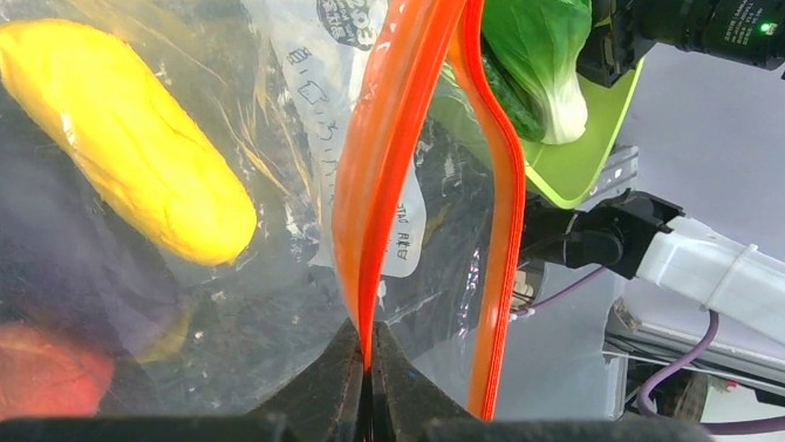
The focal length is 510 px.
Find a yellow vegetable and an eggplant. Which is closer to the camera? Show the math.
Yellow vegetable: at (77, 77), depth: about 19.2 cm
Eggplant: at (8, 215), depth: about 23.7 cm
Compare the depths: 19.2 < 23.7
Answer: yellow vegetable
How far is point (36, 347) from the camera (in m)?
0.239
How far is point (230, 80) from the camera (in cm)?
31.9
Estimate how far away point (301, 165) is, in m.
0.368
